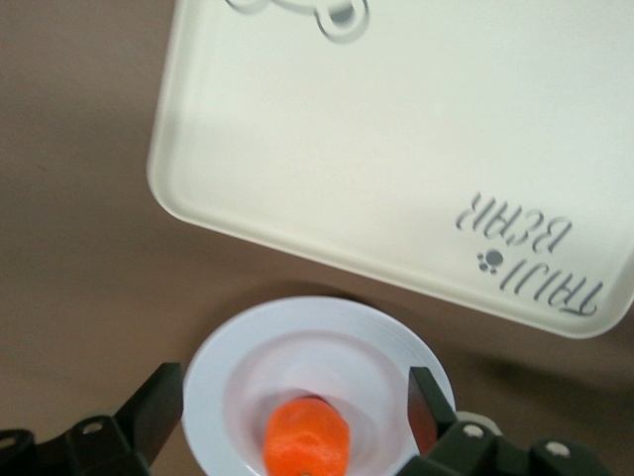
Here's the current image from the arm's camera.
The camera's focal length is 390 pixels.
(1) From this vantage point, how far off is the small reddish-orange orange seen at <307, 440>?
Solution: Around 29.3 centimetres.
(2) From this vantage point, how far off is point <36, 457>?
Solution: Around 10.1 centimetres.
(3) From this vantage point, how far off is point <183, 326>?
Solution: Around 33.3 centimetres.
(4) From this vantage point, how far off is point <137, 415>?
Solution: Around 11.5 centimetres.
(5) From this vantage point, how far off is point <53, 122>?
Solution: Around 29.4 centimetres.
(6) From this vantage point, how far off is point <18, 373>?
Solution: Around 35.5 centimetres.
